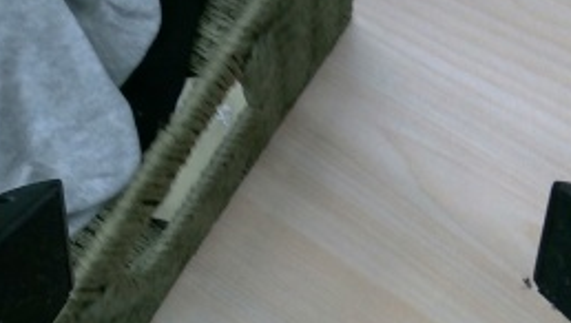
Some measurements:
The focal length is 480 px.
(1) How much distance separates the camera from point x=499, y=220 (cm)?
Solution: About 24.7 cm from the camera.
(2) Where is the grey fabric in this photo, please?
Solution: The grey fabric is inside the woven basket.
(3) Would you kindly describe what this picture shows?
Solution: A close view from a gripper camera shows part of a woven basket with grey and black material in it and a pale label on its side, resting on a light wood-grain surface, with dark gripper jaws at the left and right edges.
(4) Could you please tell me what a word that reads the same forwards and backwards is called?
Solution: A palindrome
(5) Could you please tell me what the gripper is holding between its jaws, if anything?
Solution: The gripper doesn't appear to be holding anything between its jaws.
